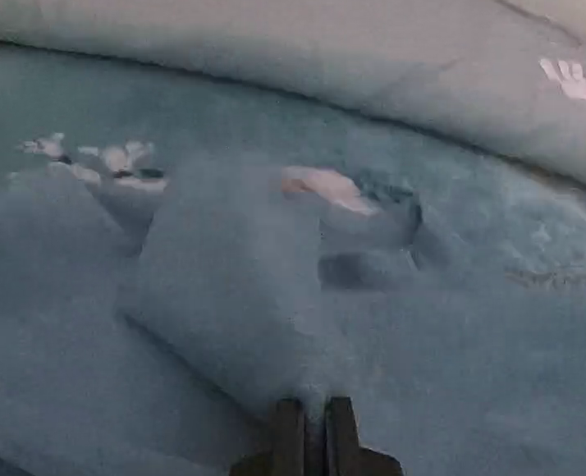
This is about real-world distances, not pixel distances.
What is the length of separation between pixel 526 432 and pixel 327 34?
0.32m

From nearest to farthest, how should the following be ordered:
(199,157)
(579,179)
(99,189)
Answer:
(99,189) → (199,157) → (579,179)

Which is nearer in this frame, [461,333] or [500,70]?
[461,333]

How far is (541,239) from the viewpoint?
0.916 feet

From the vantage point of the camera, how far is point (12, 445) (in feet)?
0.41

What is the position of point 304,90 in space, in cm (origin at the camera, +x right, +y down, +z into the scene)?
(0.8, -11.3, 37.4)

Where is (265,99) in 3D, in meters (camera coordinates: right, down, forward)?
(-0.021, -0.105, 0.374)

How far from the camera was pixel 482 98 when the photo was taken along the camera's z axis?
1.142 feet

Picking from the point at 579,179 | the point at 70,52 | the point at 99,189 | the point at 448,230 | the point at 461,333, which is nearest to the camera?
the point at 461,333

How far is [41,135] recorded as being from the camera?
0.30 metres

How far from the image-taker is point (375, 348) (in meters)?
0.17

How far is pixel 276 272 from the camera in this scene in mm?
170

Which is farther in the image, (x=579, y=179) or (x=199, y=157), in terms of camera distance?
(x=579, y=179)

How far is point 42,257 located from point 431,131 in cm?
28.6

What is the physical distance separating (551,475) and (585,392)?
3.9 cm

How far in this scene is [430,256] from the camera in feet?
0.74

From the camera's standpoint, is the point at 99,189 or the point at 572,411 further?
the point at 99,189

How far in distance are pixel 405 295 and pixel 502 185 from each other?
0.18 meters

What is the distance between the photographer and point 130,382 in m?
0.15

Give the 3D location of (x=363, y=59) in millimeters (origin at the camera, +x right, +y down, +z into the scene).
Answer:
(53, -136, 362)

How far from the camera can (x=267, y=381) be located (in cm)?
14.0

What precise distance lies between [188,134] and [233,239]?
0.16 meters

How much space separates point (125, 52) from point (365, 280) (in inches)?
12.22
